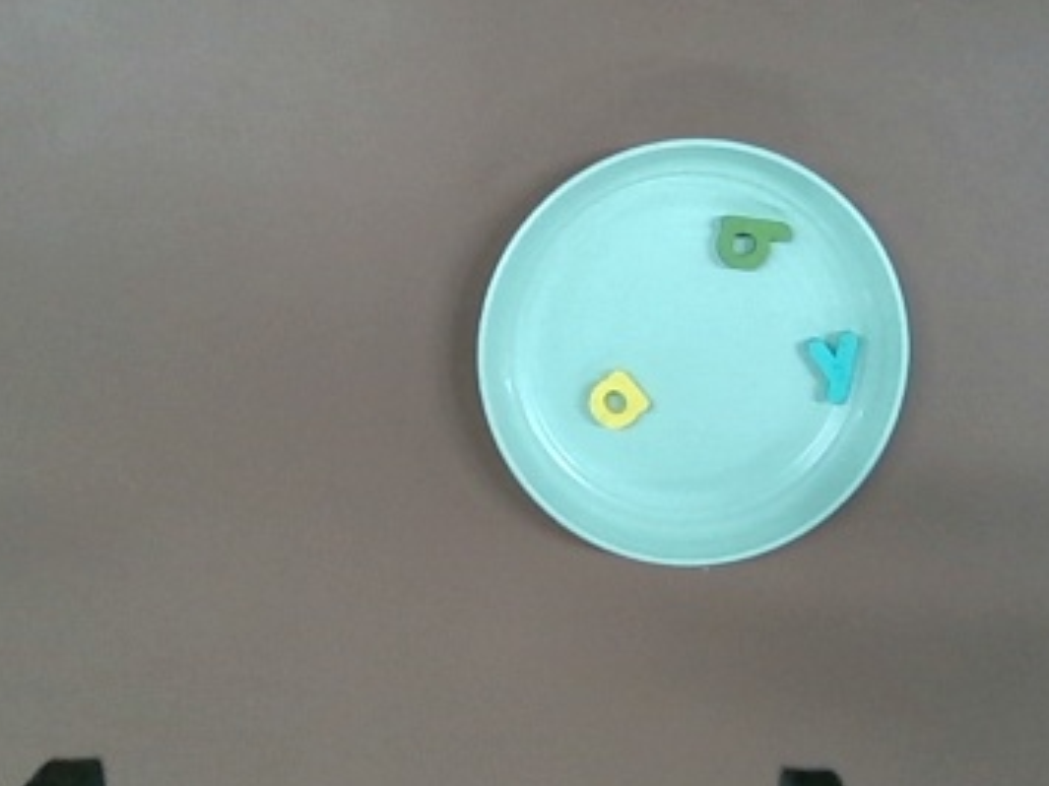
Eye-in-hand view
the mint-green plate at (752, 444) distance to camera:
0.553 m
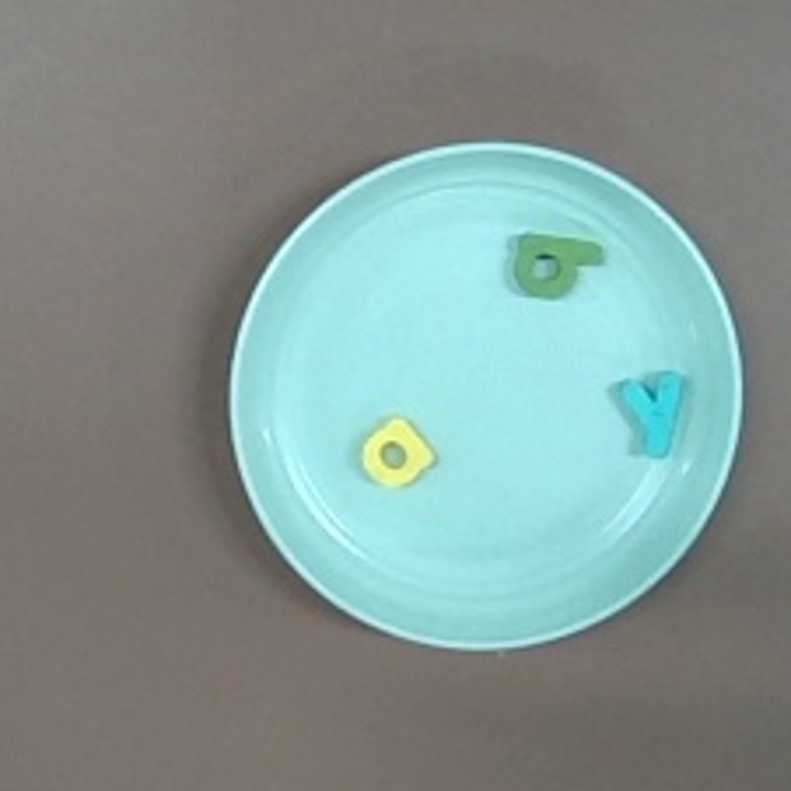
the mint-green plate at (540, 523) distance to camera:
0.553 m
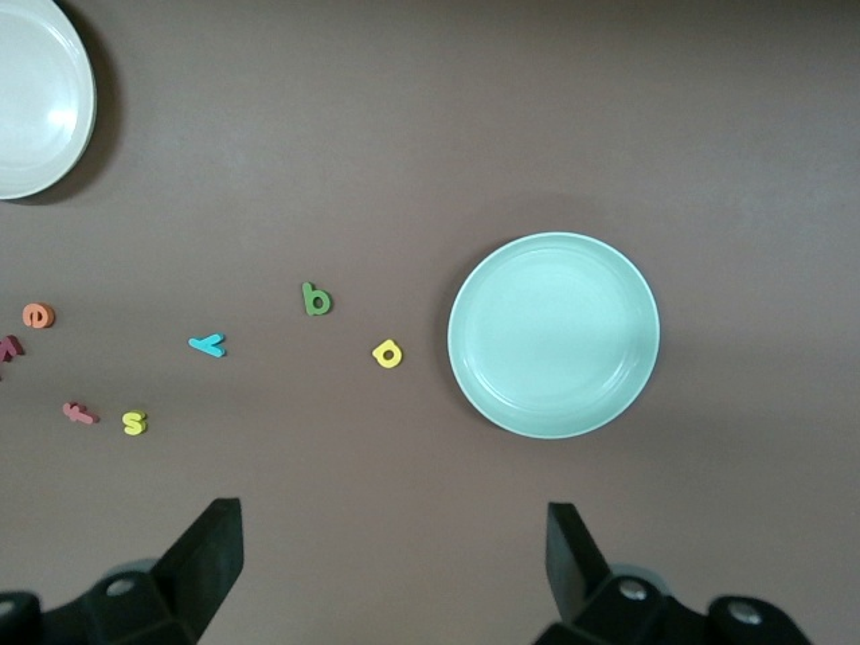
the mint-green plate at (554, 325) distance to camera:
0.506 m
